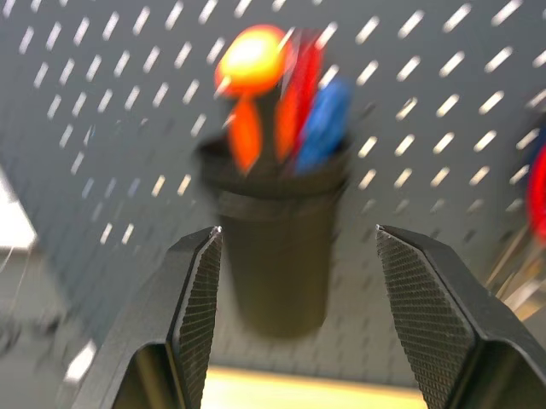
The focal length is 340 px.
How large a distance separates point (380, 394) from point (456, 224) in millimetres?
195

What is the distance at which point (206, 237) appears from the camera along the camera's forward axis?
3.64 inches

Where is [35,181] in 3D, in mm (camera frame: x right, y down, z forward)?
(-200, -21, 278)

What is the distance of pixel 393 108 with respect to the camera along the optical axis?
0.193m

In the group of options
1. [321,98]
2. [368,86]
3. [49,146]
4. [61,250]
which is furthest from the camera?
[61,250]

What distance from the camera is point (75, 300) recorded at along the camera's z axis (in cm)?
34.9

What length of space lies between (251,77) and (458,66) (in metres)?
0.125

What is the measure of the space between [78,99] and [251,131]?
16.5 cm

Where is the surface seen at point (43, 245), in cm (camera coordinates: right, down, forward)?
(-21.9, 3.8, 31.6)

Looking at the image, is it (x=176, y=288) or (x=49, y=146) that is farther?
(x=49, y=146)

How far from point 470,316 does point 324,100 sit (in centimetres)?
12.4

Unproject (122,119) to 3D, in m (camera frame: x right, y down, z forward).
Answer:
(-0.105, -0.060, 0.232)

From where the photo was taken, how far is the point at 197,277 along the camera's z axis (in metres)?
0.074

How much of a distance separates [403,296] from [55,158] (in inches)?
10.85

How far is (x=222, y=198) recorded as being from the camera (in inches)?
6.45

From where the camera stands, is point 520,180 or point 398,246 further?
point 520,180

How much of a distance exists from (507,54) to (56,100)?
282 millimetres

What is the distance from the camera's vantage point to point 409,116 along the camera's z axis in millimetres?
193

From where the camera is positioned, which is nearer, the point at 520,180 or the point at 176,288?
the point at 176,288

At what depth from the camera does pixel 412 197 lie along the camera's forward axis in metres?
0.218

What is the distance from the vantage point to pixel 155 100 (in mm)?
219

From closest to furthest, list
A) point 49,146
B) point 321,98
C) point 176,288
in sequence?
point 176,288 → point 321,98 → point 49,146

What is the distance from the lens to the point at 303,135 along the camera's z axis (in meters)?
0.163
